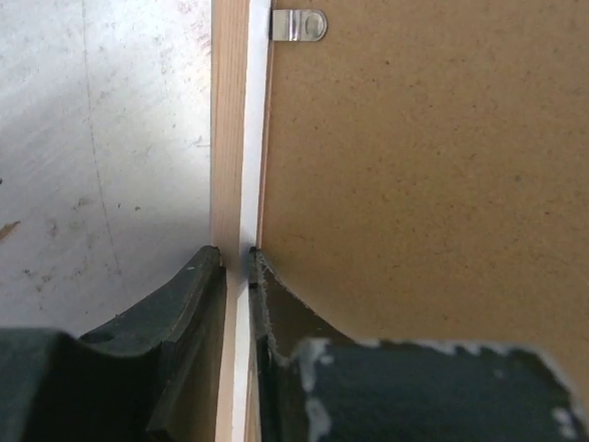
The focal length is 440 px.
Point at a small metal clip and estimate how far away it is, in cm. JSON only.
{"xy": [297, 24], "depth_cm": 13.0}
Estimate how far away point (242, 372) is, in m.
0.173
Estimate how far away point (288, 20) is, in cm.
13.0
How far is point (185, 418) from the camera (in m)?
0.080
